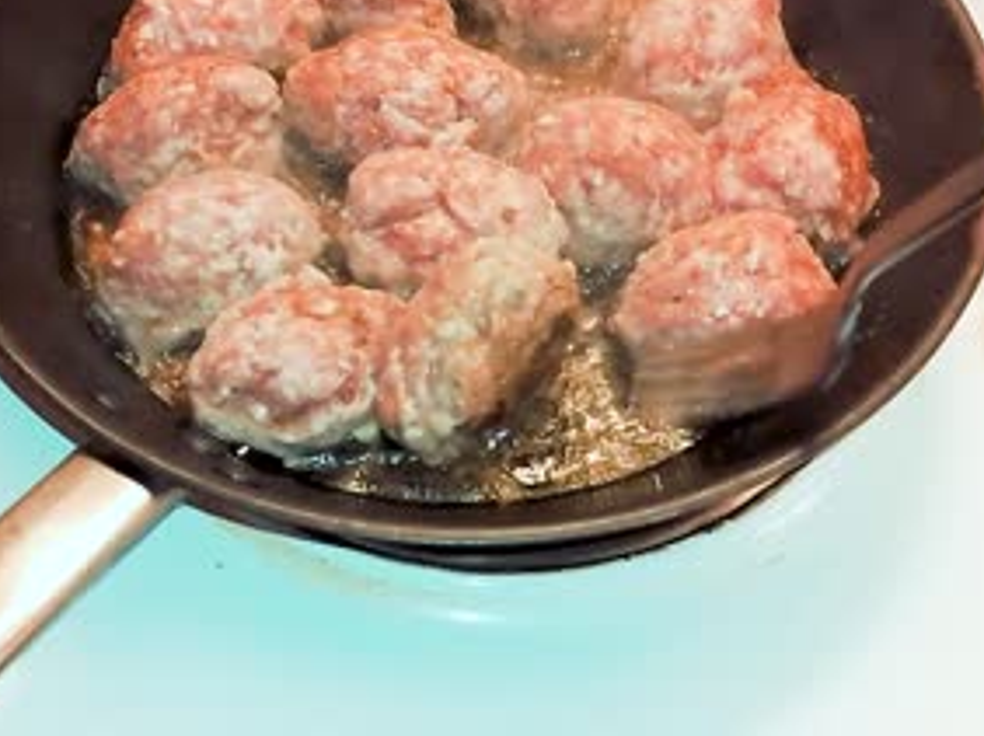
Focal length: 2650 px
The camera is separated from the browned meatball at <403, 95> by 592 millimeters.
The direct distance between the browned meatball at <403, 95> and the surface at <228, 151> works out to 41 millimeters.
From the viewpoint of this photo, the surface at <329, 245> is 589 millimeters away.
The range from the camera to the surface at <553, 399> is 562 millimeters.
